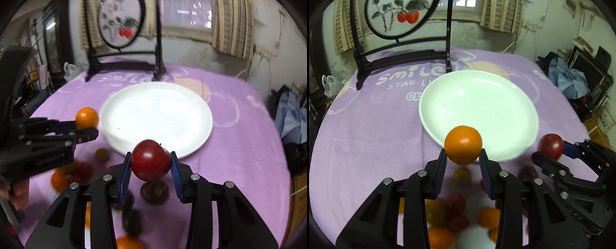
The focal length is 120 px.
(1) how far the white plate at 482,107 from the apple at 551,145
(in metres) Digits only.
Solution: 0.18
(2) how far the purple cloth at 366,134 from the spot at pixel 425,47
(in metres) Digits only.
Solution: 0.92
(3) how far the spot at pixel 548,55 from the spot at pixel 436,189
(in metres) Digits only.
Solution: 1.32
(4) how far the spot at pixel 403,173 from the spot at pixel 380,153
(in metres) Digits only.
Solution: 0.06
